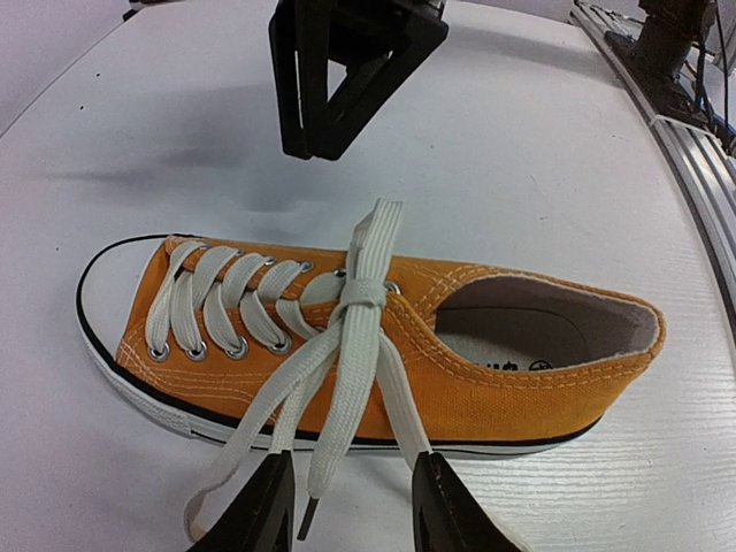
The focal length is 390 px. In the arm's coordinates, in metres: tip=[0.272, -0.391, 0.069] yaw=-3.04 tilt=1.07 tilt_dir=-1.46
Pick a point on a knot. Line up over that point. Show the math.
Knot: at (362, 290)
Where the gripper would land: (361, 484)
Offset right in the image ≈ 0.001 m
Offset up in the image ≈ 0.050 m
Image right, in the arm's axes = (cos(yaw), sin(yaw)) = (cos(-3.04), sin(-3.04)) = (-0.995, -0.101)
Image up, in the arm's axes = (-sin(yaw), cos(yaw)) = (0.101, -0.995)
Move = offset right × image right + offset up × image up = 0.001 × (-0.995, -0.101) + 0.050 × (0.101, -0.995) = (0.004, -0.050) m
Goal = tip + move = (0.272, -0.391) + (0.004, -0.050) = (0.276, -0.441) m
Length of the move = √(0.004² + (-0.050)²) = 0.050 m
Lined up before the move (within 0.02 m)? 0.050 ≥ 0.02, so no
